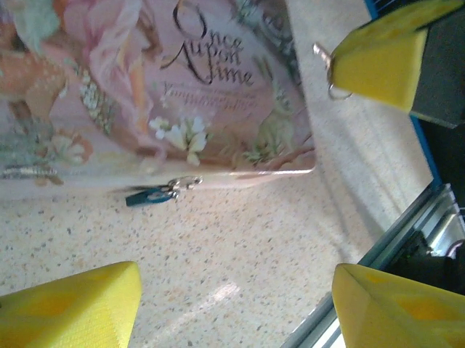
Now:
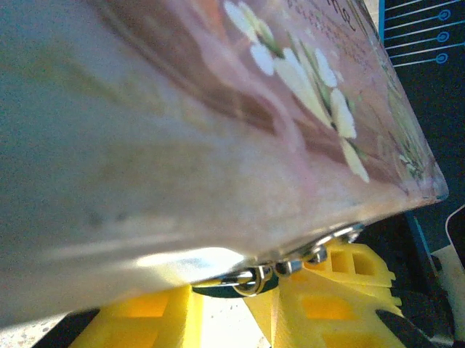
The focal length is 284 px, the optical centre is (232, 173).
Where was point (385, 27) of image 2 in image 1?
[374, 1]
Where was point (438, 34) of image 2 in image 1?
out of view
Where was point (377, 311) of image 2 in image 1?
on the gripper
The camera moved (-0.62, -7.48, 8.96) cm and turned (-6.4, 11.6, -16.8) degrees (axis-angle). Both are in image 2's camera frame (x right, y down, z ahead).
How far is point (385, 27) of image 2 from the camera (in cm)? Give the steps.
In image 1: (374, 1)
Lens distortion: small
Corrected for the turn = (374, 1) rotated by (6.4, -11.6, 16.8) degrees = (361, 14)
Disparity in x = 361 - 385 = -24 px
Pixels from centre = 361 - 232 = 129 px
Depth = (focal length × move right - pixels from centre × move ahead) / disparity = (284 × (-0.62) - 129 × 8.96) / (-24) = (-176.08 - 1155.84) / (-24) = -1331.92 / (-24) = 55.5 cm
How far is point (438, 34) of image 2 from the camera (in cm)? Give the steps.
In image 1: out of view, so can't triangulate
Depth ≈ 50.7 cm
